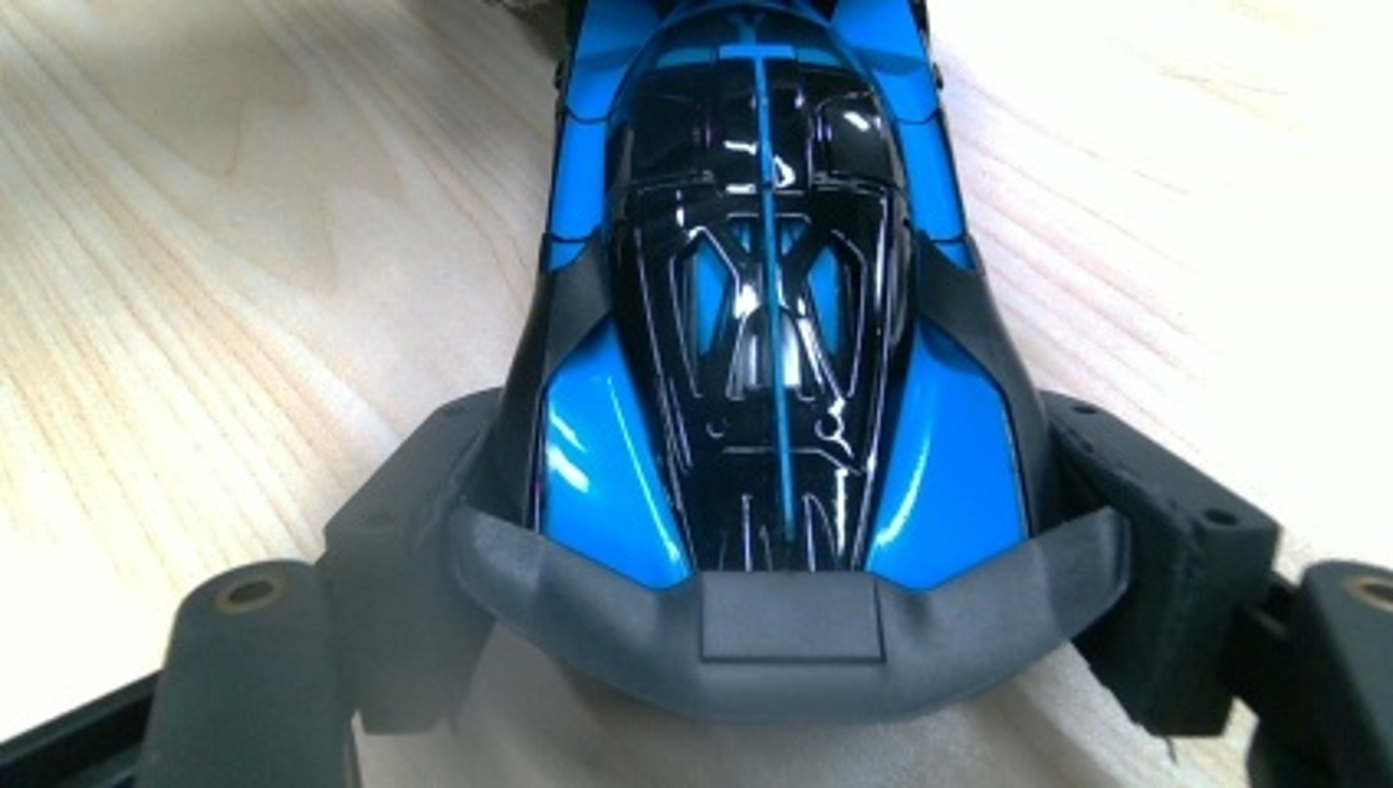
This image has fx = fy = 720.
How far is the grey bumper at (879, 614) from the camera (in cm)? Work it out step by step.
Physical size ≈ 5.4 cm
Edge pixels: (490, 613), (1098, 616)
Size in the image = √((1098 - 490)² + (616 - 613)²) = 608 px
Distance = focal length × physical size / size in the image = 720 × 5.4 / 608 = 6.4 cm
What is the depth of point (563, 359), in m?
0.07
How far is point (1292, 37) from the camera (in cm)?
16.0
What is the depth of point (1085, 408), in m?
0.08
